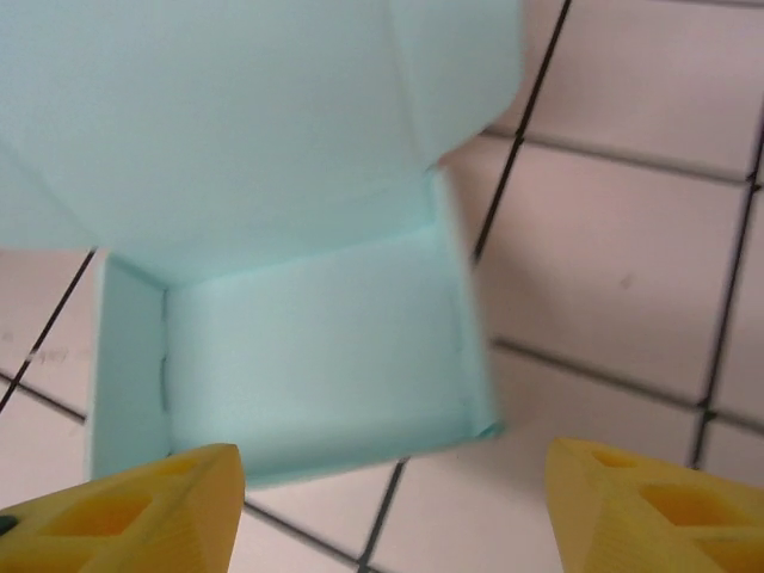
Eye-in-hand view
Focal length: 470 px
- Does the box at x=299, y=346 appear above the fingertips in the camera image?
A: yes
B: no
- A
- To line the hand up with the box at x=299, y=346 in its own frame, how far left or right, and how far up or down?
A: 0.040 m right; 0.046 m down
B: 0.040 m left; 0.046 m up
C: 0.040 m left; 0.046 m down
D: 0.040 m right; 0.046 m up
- C
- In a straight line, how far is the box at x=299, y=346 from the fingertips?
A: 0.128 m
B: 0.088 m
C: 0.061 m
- A
